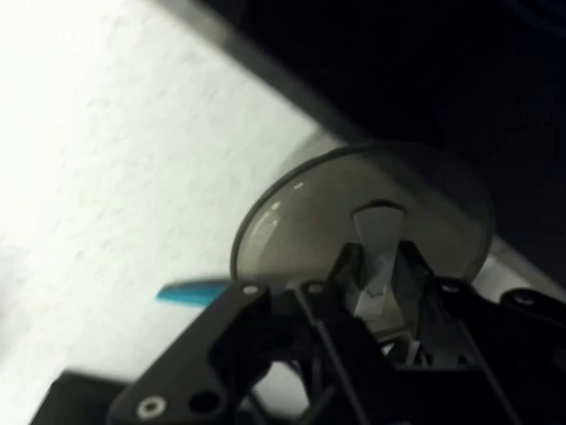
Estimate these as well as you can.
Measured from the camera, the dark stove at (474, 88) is 17 cm away.
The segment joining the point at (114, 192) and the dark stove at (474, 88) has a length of 16 cm.
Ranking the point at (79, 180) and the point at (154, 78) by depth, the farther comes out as the point at (79, 180).
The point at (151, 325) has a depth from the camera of 27 cm.
